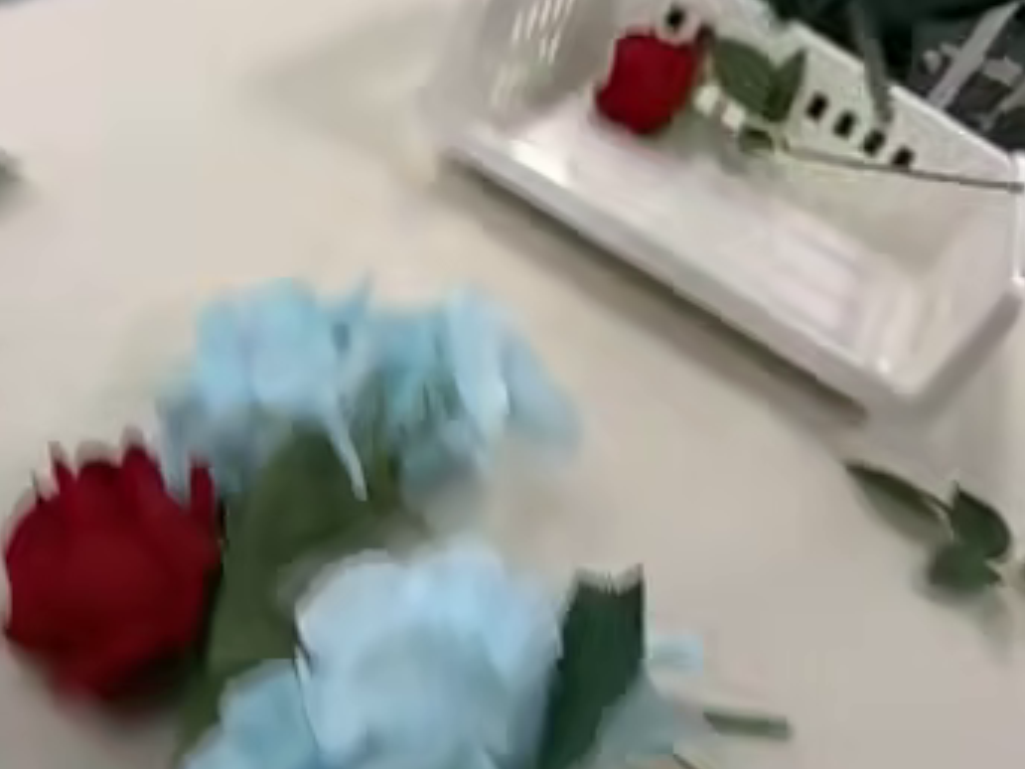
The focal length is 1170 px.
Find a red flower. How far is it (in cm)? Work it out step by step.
Pixel: (102, 582)
Endpoints: (68, 691), (148, 451)
Apparent size = √((148 - 68)² + (691 - 451)²) = 253 px
Actual size ≈ 7.8 cm
Distance from the camera = focal length × actual size / apparent size = 1170 × 7.8 / 253 = 36.1 cm
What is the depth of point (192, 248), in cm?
56.2
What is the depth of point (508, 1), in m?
0.703
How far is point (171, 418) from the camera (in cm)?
39.6
